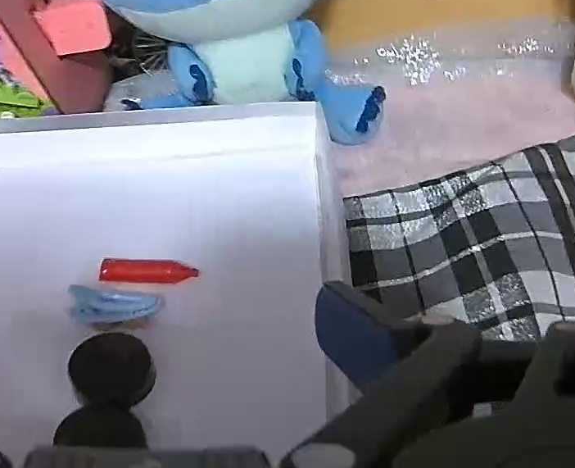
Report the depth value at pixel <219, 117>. 345 mm
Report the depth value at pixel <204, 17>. 319 mm
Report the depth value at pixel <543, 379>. 78 mm
